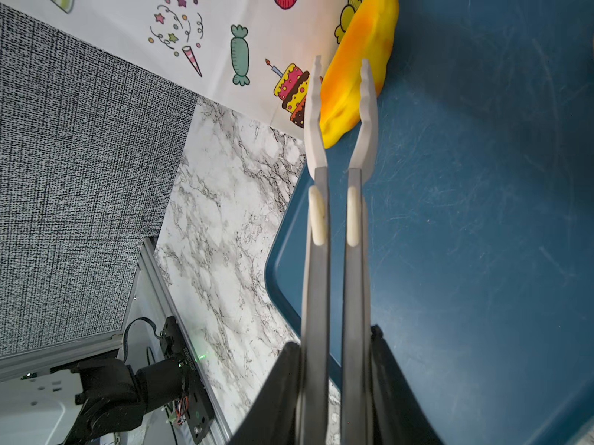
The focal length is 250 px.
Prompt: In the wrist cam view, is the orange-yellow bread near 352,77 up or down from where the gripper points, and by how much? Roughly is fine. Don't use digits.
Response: Up: nine centimetres.

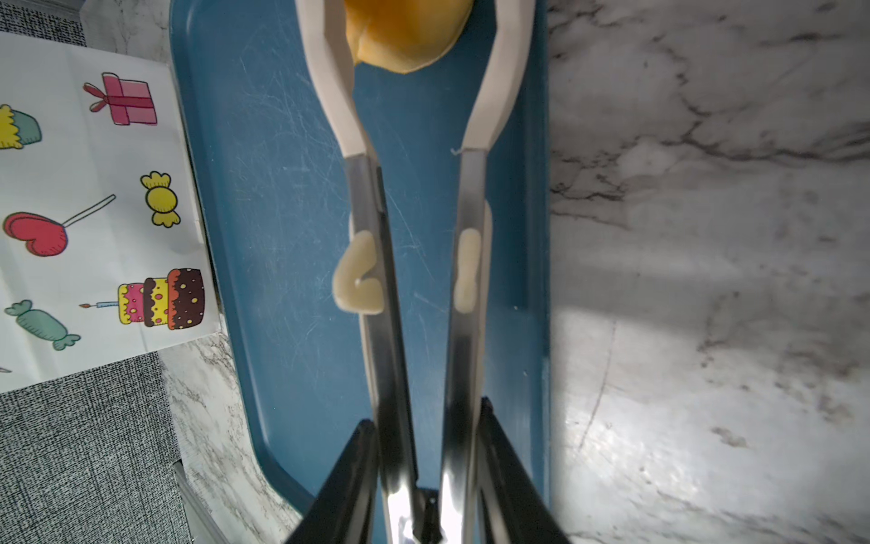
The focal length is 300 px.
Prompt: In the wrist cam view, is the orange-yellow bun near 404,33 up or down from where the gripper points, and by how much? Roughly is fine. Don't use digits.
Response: Up: eleven centimetres.

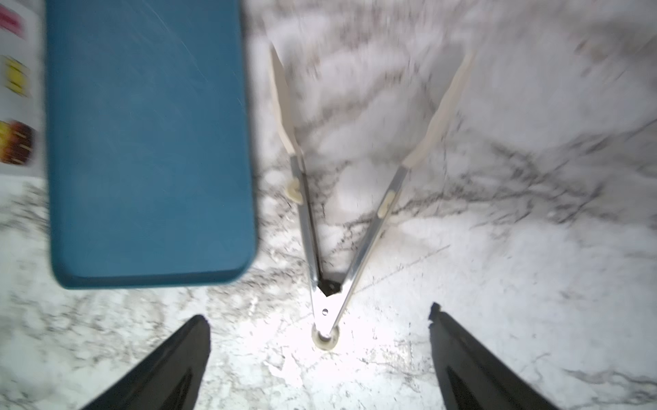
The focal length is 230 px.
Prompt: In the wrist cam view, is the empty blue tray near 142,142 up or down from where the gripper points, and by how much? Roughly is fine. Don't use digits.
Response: Up: three centimetres.

